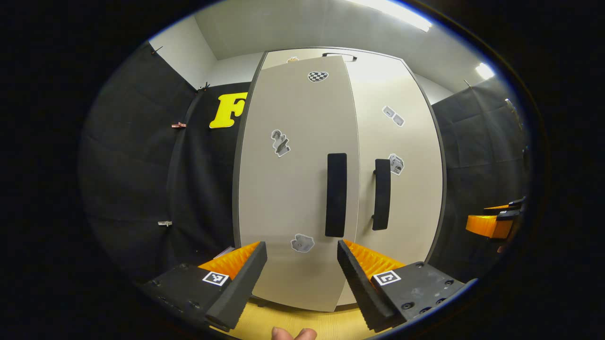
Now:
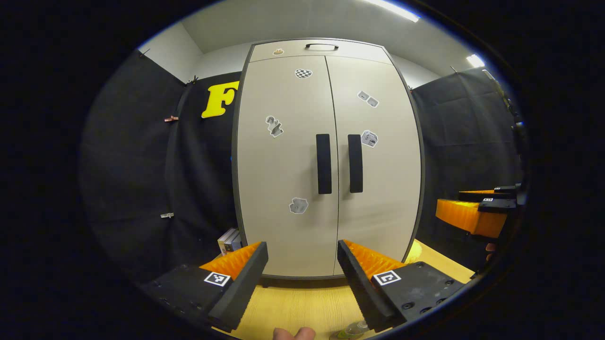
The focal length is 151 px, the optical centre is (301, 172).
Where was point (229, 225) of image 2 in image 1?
[227, 243]
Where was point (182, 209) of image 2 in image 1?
[181, 219]
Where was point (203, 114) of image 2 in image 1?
[211, 123]
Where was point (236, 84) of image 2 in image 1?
[246, 94]
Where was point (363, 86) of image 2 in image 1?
[387, 101]
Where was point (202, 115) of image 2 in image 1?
[210, 125]
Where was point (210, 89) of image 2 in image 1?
[220, 97]
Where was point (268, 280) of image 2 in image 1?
[264, 301]
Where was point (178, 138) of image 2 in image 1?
[184, 146]
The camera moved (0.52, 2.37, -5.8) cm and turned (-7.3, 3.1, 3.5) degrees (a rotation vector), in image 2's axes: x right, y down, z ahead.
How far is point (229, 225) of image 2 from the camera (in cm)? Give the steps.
Same point in image 1: (227, 243)
Lens distortion: too large to triangulate
Depth by eye ≈ 87.8 cm
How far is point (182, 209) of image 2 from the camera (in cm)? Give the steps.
Same point in image 1: (181, 219)
Lens distortion: too large to triangulate
Depth by eye ≈ 78.0 cm
